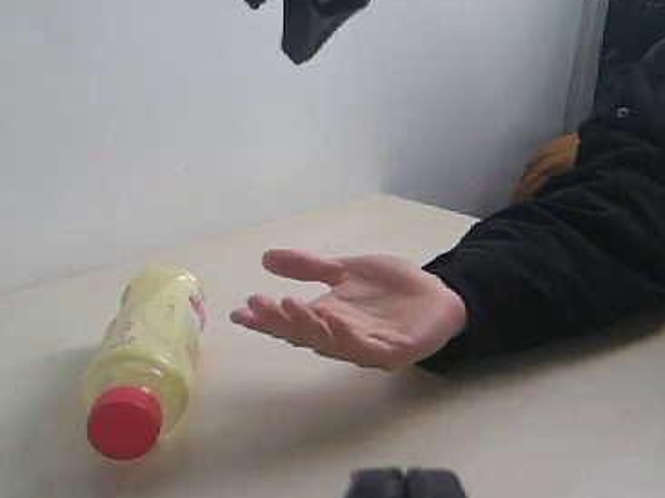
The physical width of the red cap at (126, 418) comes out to 4.1 centimetres.
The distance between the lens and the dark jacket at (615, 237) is 77.8 centimetres.
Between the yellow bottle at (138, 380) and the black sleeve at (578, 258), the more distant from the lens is the black sleeve.
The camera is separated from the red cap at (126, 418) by 51.3 centimetres.
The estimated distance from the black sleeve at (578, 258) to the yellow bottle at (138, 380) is 37.6 centimetres.
